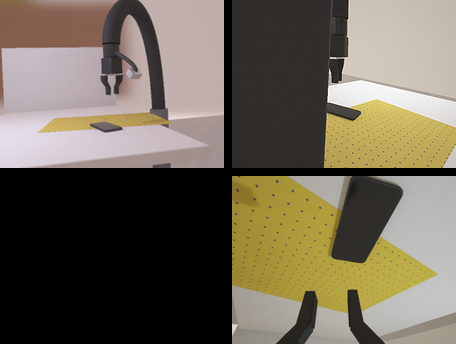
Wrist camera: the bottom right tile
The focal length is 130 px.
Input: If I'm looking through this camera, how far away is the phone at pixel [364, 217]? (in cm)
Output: About 18.0 centimetres
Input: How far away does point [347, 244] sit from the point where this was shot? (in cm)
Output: About 21.7 centimetres
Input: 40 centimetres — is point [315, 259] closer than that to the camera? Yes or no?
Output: Yes
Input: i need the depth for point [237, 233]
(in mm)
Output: About 208 millimetres
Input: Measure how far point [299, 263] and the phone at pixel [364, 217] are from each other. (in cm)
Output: About 16.2 centimetres
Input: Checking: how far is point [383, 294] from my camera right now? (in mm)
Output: About 369 millimetres
